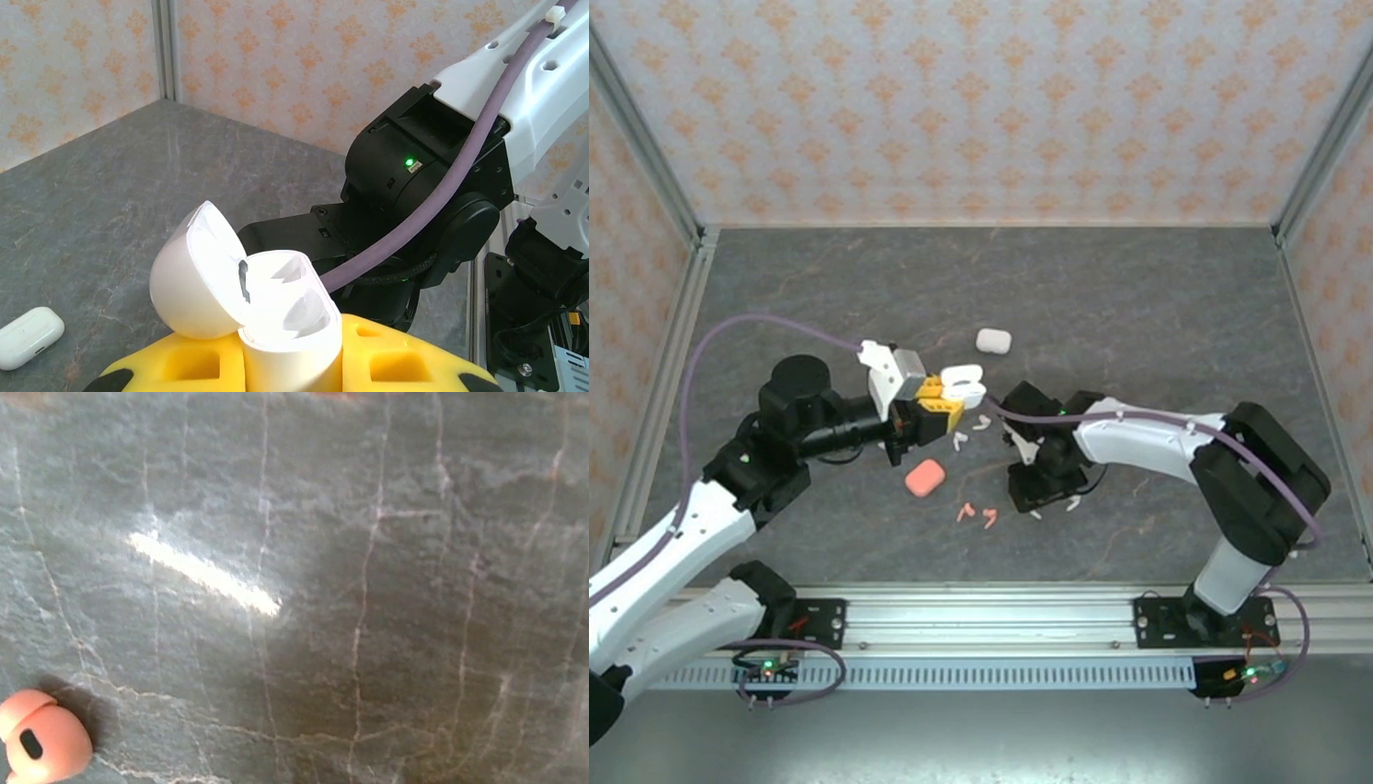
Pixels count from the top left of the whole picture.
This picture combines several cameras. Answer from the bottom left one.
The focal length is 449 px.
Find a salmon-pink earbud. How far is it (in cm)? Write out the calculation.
Pixel: (43, 740)
Endpoints: (34, 689), (52, 782)
Apparent span = sqrt((52 - 34)**2 + (782 - 689)**2) = 95 px
True span ~ 2.1 cm
Distance = focal length * true span / apparent span = 449 * 2.1 / 95 = 9.9 cm
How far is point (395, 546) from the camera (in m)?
0.07
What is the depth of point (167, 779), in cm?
10.5
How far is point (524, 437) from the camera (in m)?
0.06
